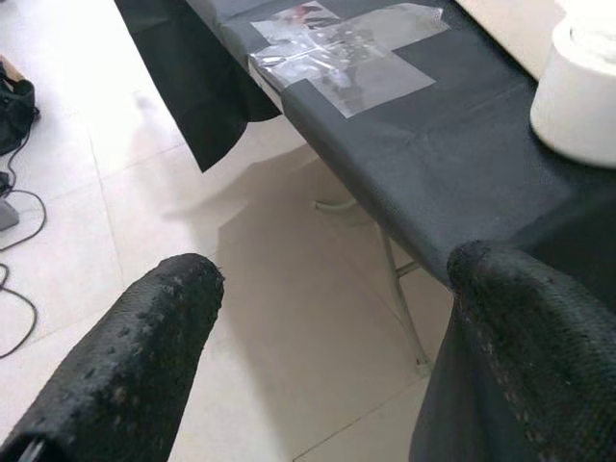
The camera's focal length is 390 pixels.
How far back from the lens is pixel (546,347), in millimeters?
approx. 66 millimeters
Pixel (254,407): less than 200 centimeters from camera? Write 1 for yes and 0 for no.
1
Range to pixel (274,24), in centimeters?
approx. 33.4 centimeters
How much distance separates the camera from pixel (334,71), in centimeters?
approx. 28.1 centimeters
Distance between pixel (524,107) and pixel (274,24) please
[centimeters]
approx. 21.4 centimeters
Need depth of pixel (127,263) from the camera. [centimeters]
approx. 112.3 centimeters
